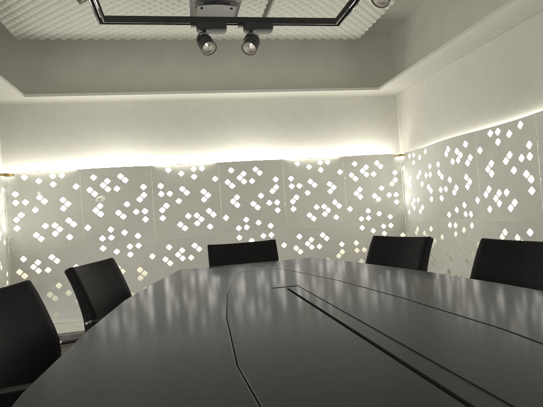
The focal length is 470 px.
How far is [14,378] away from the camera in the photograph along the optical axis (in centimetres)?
127

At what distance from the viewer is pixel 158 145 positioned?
432cm

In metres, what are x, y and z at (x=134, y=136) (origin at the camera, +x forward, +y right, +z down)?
(4.28, -1.25, -0.61)

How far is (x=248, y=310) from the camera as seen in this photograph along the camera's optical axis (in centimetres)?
128

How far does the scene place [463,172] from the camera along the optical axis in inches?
142

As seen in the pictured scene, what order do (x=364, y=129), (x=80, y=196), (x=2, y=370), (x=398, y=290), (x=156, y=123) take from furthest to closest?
(x=364, y=129), (x=156, y=123), (x=80, y=196), (x=398, y=290), (x=2, y=370)

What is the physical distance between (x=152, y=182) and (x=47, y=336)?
110 inches

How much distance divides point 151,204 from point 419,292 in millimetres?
3168

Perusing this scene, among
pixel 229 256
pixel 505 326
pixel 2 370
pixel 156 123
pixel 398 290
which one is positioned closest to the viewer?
pixel 505 326

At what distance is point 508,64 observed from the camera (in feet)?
10.4

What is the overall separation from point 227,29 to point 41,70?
1.70m

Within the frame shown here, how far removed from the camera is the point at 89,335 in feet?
3.65

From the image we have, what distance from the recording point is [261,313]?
1.23 meters

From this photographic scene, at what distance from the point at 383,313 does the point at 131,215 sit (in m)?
3.35

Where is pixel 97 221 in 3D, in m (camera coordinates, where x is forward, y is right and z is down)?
(4.06, -1.50, 0.15)

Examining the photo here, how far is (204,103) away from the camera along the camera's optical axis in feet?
14.5

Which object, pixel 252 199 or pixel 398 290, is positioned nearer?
pixel 398 290

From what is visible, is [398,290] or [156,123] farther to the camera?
[156,123]

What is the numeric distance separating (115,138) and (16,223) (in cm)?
109

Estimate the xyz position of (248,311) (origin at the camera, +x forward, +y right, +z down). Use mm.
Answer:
(1257, -60, 290)

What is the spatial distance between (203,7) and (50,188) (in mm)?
2090

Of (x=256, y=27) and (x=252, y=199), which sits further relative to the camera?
(x=252, y=199)

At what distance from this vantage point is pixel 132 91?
429cm
